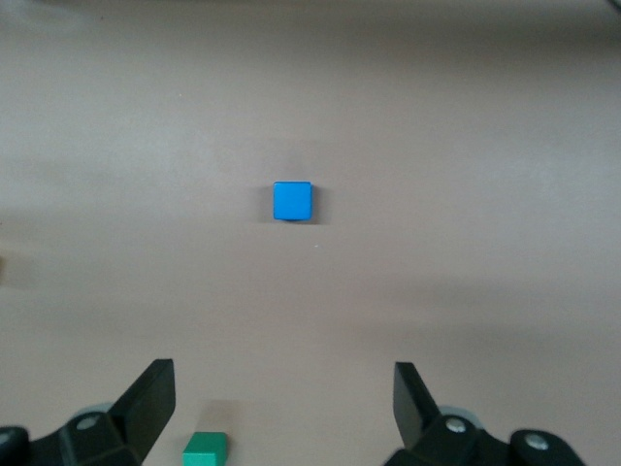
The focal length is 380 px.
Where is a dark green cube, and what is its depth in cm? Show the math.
Position in the image: (206, 450)
Edges: (185, 449), (226, 449)
Span in the image = 226 − 185 = 41 px
True span ≈ 5.9 cm
Depth = focal length × true span / span in the image = 380 × 5.9 / 41 = 54.7 cm
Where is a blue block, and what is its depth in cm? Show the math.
Position in the image: (292, 194)
Edges: (274, 200), (311, 200)
Span in the image = 311 − 274 = 37 px
True span ≈ 5.0 cm
Depth = focal length × true span / span in the image = 380 × 5.0 / 37 = 51.4 cm
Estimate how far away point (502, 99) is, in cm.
52.1
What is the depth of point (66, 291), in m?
0.562
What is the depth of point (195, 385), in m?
0.569
